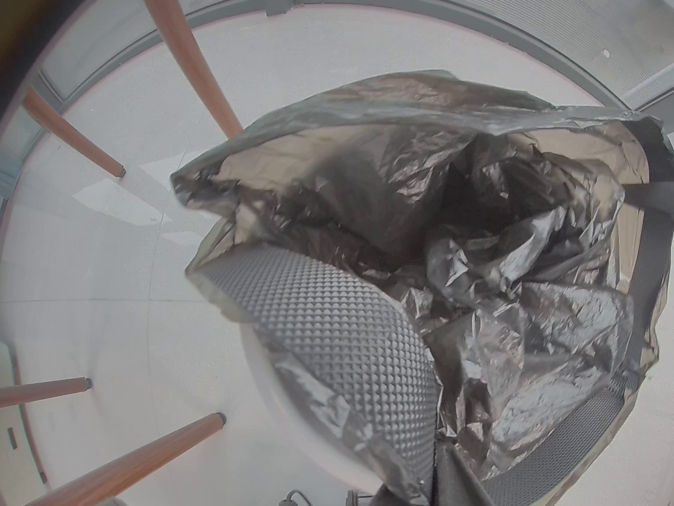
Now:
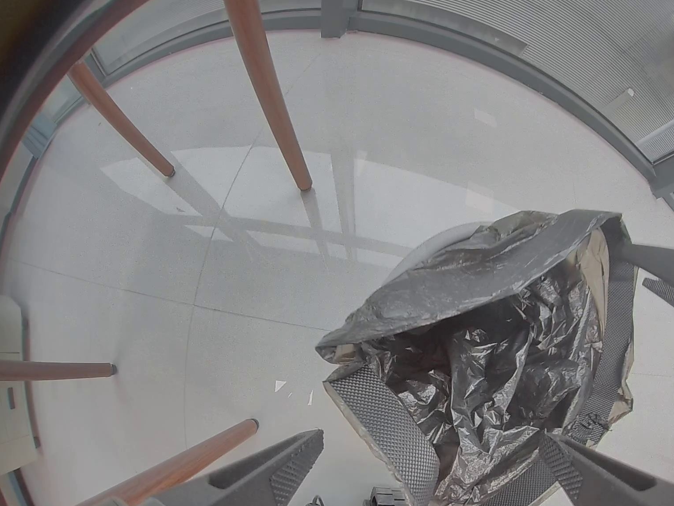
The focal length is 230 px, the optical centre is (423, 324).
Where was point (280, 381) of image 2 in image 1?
[240, 368]
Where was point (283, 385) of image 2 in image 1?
[244, 372]
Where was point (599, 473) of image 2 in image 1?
on the gripper
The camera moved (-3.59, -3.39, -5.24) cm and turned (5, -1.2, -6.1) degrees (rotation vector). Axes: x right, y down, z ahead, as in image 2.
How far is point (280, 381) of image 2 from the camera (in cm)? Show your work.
In image 1: (240, 368)
Lens distortion: too large to triangulate
Depth: about 33.4 cm
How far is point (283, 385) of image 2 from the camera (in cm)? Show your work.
In image 1: (244, 372)
Lens distortion: too large to triangulate
Depth: about 33.4 cm
